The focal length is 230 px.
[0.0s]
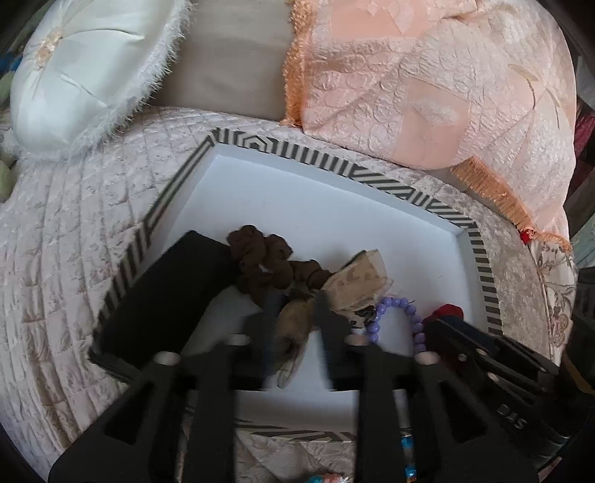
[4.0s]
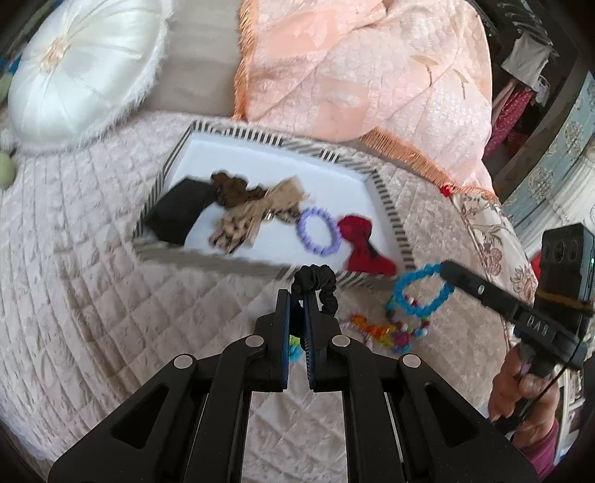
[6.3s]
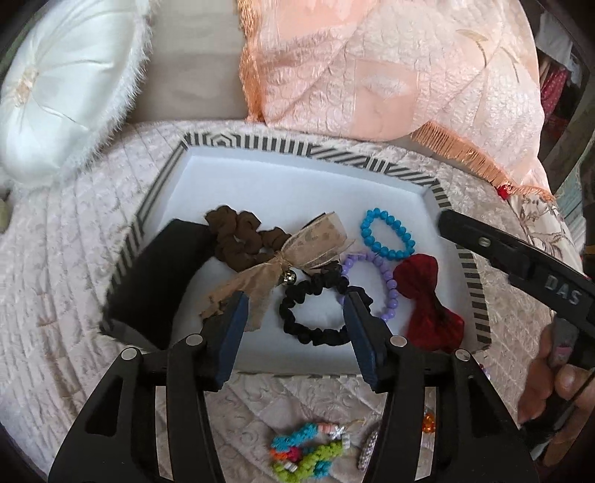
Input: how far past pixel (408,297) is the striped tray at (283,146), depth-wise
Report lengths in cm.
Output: 5.0 centimeters
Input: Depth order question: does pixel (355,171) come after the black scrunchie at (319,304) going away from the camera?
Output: yes
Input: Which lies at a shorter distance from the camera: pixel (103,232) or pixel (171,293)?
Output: pixel (171,293)
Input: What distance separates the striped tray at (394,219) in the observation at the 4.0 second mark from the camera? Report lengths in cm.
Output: 33.2 centimeters
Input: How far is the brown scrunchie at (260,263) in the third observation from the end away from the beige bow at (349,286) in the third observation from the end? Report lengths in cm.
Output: 6.0 centimeters
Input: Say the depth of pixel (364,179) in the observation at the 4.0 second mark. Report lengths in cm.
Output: 40.7 centimeters
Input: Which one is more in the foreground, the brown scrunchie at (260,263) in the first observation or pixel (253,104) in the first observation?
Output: the brown scrunchie at (260,263) in the first observation
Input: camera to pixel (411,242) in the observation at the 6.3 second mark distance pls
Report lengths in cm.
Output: 22.7 centimeters
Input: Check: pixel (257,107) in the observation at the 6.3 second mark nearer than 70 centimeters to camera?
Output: yes
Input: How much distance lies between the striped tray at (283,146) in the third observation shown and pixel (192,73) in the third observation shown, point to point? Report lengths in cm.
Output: 23.8 centimeters
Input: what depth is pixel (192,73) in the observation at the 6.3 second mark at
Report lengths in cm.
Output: 27.9 centimeters
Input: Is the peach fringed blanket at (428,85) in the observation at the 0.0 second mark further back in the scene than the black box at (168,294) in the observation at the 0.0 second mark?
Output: yes
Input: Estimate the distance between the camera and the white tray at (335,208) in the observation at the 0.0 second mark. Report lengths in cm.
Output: 22.2 centimeters
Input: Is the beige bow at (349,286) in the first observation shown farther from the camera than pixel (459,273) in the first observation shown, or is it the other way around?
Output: pixel (459,273) in the first observation shown
